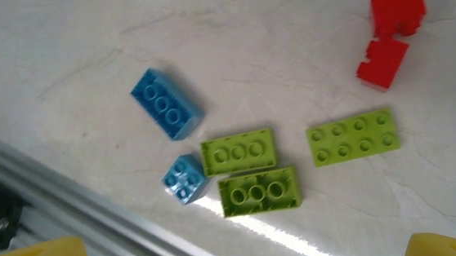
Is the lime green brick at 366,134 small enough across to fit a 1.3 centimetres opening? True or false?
false
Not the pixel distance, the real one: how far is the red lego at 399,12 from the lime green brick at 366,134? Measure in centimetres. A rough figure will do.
around 9 centimetres
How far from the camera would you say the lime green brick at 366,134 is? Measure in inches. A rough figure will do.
around 9 inches
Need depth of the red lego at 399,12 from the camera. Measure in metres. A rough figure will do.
around 0.21 metres
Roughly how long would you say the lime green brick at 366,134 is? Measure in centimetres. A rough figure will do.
around 6 centimetres
